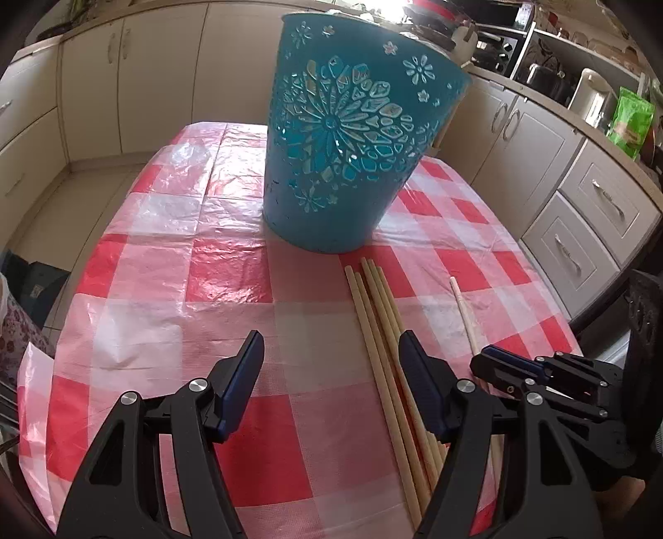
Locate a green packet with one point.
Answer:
(630,120)

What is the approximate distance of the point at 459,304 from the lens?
0.664 feet

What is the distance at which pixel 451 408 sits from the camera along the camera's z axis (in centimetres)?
6.8

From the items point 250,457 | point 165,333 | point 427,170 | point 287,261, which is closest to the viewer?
point 250,457

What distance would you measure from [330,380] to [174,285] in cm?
11.1

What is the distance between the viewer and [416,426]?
121 millimetres

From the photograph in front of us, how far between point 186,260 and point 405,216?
223 mm

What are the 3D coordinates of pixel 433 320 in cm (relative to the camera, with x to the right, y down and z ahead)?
(8.0, 3.9, 18.2)

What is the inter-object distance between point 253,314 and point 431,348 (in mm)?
122

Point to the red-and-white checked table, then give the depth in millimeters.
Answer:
(165, 290), 134 millimeters

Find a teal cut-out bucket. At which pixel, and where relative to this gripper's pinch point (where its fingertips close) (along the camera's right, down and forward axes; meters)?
[352, 145], offset (0.013, -0.103, -0.002)

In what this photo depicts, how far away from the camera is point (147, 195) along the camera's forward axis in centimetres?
18.1

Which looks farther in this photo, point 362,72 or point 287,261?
point 287,261

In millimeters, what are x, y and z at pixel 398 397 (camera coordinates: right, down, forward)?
(40, 75, 133)

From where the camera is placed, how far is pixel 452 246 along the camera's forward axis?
260 mm

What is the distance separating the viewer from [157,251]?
15.0cm

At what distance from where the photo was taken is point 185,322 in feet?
0.412

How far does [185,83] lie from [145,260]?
0.993m

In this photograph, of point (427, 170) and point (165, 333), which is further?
point (427, 170)

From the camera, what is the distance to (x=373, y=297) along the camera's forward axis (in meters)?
0.179
